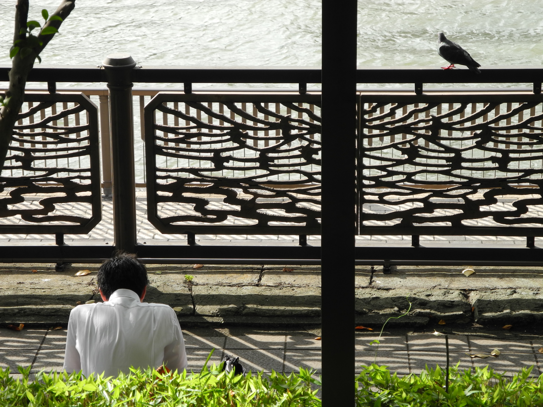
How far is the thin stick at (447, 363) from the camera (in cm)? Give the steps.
Endpoints: (447, 335), (447, 392)
Actual size ≈ 22.2 cm
Size in the image = 392 - 335 = 57 px
Focal length ≈ 1860 px
Distance from the camera = focal length * actual size / size in the image = 1860 * 22.2 / 57 = 724.4 cm
